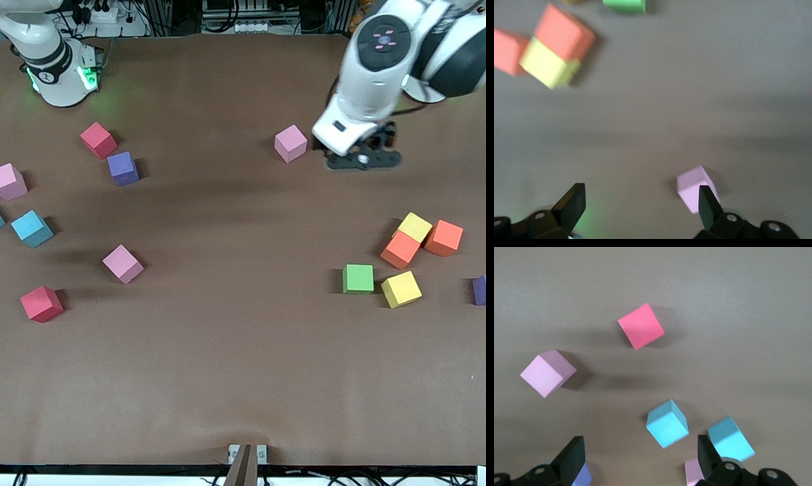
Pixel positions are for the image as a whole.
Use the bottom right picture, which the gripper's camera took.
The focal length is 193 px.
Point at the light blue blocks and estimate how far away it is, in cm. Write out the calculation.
Position in the image: (667, 423)
Edges: (656, 407), (677, 441)
Size in pixels = √((677 − 656)² + (441 − 407)²) = 40 px
True size ≈ 7.9 cm
Distance from the camera = focal length × true size / size in pixels = 193 × 7.9 / 40 = 38.1 cm
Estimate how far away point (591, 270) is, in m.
0.360
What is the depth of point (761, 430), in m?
0.422
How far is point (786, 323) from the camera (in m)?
0.362
